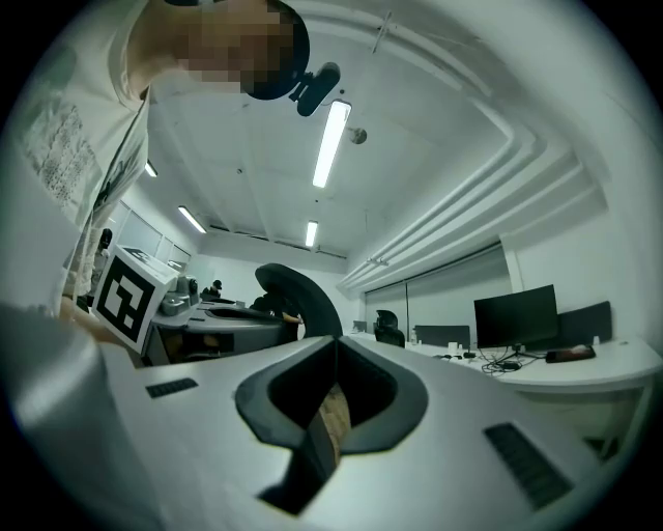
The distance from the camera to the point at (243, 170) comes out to 8.1 ft.
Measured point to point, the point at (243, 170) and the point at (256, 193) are 1.9 ft apart.
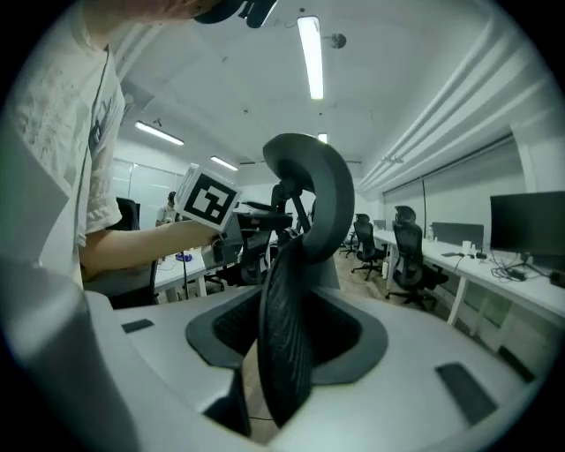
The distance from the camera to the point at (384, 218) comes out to 10.9 ft.
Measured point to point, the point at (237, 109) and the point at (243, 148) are 6.4 ft apart.
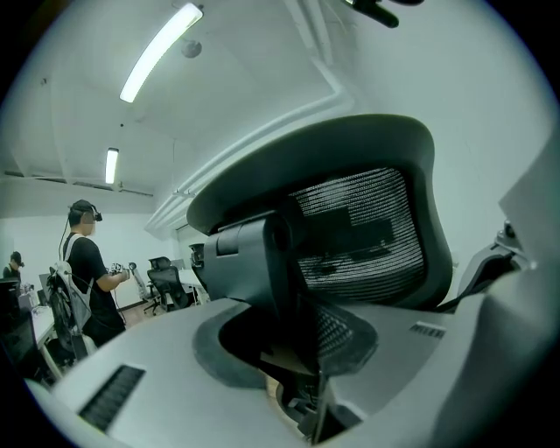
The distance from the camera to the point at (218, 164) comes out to 4.3 ft.
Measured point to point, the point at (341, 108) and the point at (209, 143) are 7.2 ft apart.
